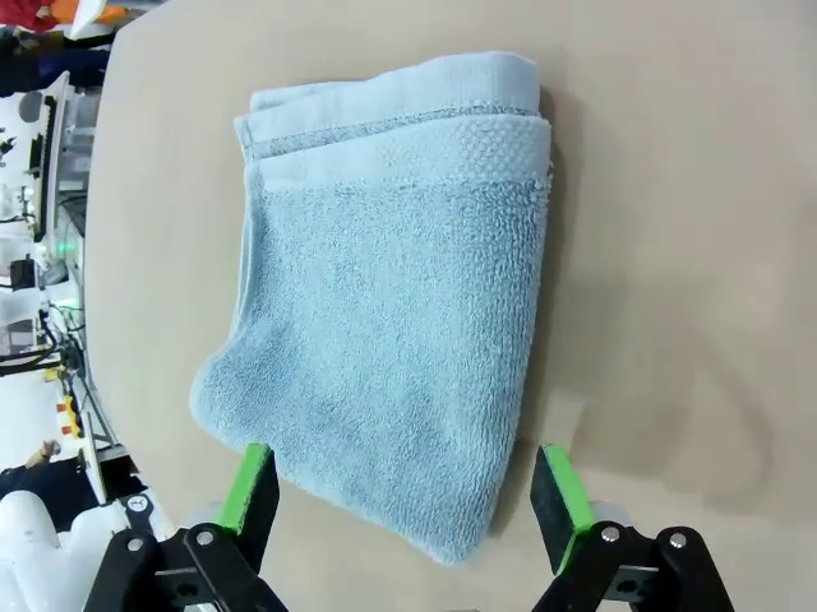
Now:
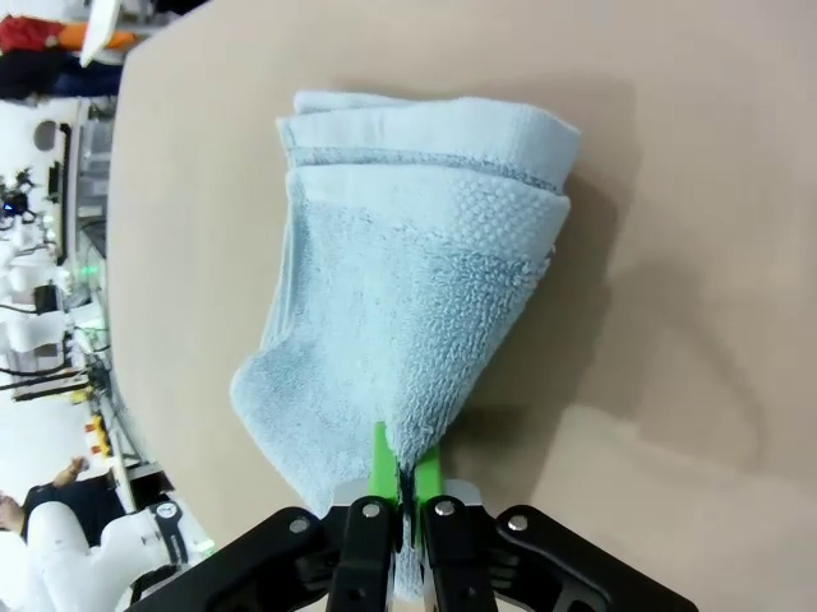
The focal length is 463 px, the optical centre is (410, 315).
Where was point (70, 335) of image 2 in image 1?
[45, 313]
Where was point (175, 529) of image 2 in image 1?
[146, 524]
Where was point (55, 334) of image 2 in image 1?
[30, 311]
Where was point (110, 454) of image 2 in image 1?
[81, 435]
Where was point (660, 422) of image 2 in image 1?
[676, 494]
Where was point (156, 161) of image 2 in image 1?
[139, 147]
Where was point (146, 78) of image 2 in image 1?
[134, 58]
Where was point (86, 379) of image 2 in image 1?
[58, 357]
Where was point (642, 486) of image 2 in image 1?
hidden
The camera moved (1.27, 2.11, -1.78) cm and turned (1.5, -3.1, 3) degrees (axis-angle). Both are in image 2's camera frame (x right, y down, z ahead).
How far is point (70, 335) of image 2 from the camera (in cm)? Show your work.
Match in image 1: (45, 313)
Lens distortion: too large to triangulate
Depth by eye ≈ 139.8 cm
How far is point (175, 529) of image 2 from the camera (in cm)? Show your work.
Match in image 1: (146, 524)
Lens distortion: too large to triangulate
Depth by eye ≈ 67.7 cm
